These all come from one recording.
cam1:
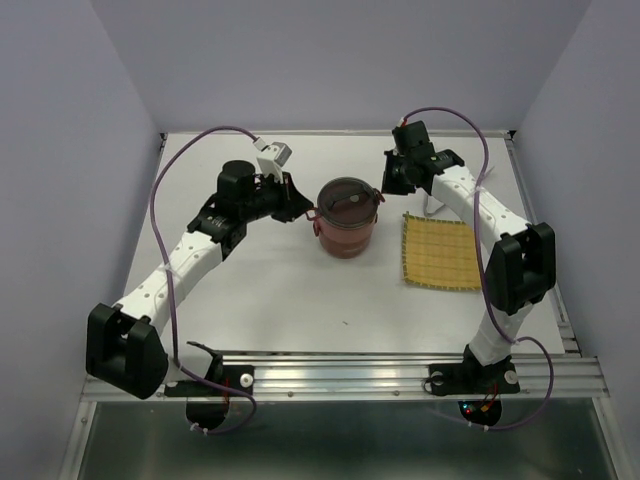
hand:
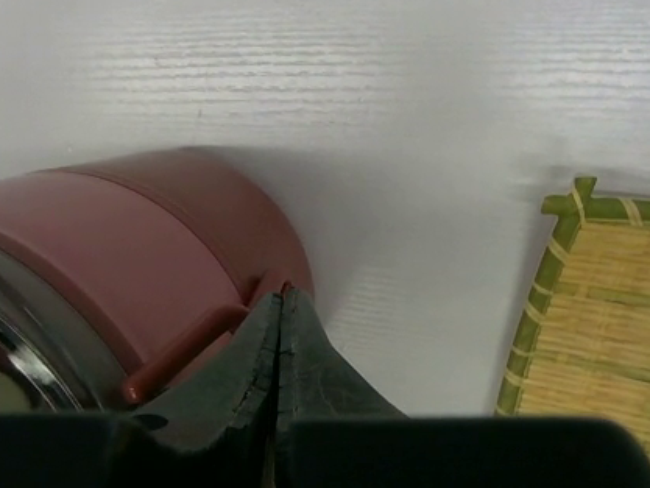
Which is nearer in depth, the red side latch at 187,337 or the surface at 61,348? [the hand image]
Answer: the surface at 61,348
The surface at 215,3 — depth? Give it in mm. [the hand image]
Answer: approximately 276 millimeters
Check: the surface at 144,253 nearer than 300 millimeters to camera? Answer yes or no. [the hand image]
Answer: yes
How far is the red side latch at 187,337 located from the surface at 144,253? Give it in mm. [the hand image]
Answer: approximately 34 millimeters
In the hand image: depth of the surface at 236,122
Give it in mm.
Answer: approximately 289 millimeters
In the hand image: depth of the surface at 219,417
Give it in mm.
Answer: approximately 76 millimeters
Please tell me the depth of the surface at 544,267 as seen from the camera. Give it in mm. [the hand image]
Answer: approximately 257 millimeters
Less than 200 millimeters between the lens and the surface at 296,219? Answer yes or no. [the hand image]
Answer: no
